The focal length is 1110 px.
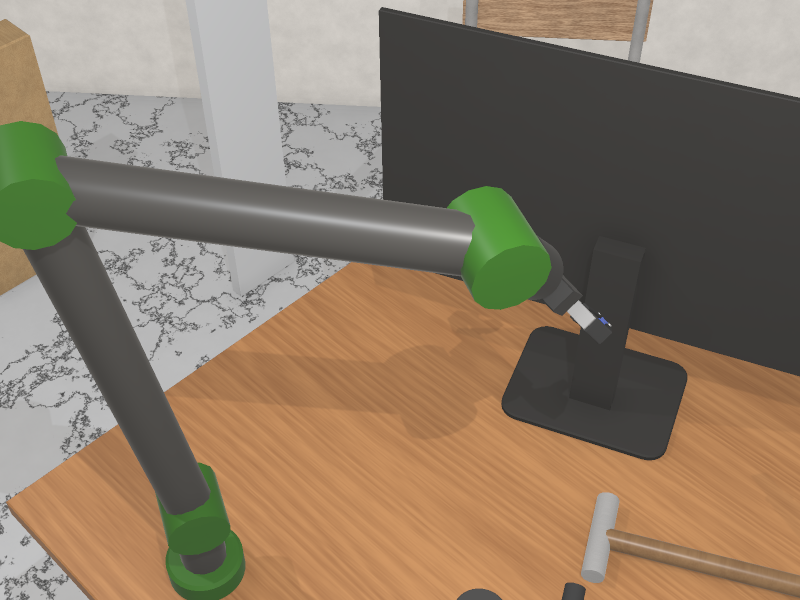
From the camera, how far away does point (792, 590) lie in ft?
4.140

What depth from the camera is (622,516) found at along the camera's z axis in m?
1.353

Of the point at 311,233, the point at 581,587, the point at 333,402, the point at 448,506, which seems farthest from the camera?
the point at 333,402

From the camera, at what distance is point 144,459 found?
1096 mm

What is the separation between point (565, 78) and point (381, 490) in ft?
1.811

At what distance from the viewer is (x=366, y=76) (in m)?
3.409

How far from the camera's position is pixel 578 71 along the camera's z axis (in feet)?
3.771

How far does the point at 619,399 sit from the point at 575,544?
22.7cm

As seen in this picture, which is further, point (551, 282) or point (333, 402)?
point (333, 402)

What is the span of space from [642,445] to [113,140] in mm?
2385

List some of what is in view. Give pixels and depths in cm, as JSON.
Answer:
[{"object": "monitor", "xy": [617, 204], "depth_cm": 124.9}]

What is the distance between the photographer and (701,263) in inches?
49.61

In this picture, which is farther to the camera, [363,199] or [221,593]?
[221,593]

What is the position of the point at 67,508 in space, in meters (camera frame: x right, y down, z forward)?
(-0.408, 0.256, 1.366)

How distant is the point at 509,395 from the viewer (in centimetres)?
147.2

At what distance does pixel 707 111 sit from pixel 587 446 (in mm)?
489

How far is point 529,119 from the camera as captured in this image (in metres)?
1.216

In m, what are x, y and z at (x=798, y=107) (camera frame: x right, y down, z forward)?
(0.386, -0.187, 1.080)
